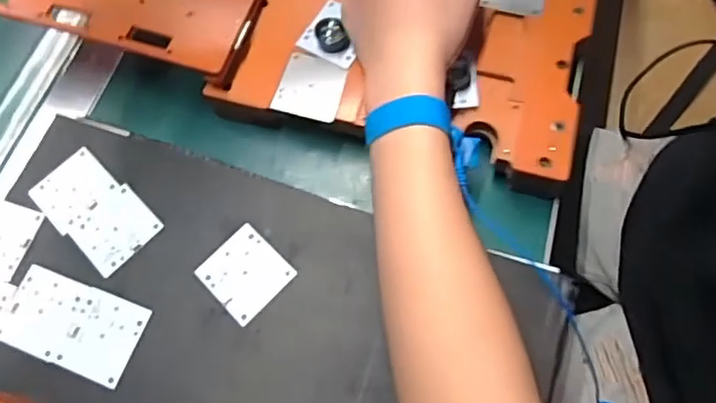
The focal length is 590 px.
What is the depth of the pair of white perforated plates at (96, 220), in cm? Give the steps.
Endpoints: (55, 168), (135, 254)
Real size ≈ 7.8 cm
Size in the image = sqrt((135 - 55)^2 + (254 - 168)^2) = 117 px
Depth = focal length * real size / size in the image = 590 * 7.8 / 117 = 39.3 cm
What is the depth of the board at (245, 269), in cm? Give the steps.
Endpoints: (272, 246), (217, 301)
Real size ≈ 4.8 cm
Size in the image = sqrt((272 - 217)^2 + (301 - 246)^2) = 78 px
Depth = focal length * real size / size in the image = 590 * 4.8 / 78 = 36.3 cm
